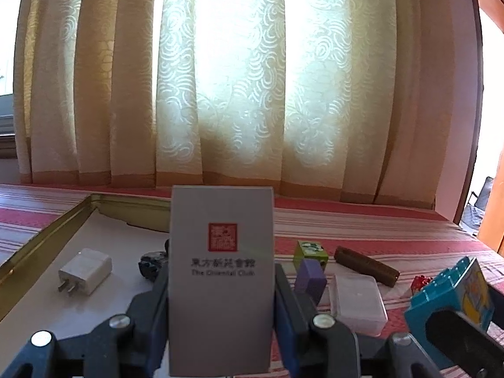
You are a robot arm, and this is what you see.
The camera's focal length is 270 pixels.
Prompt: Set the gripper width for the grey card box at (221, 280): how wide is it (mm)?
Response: 40

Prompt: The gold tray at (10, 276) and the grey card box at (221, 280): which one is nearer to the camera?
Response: grey card box

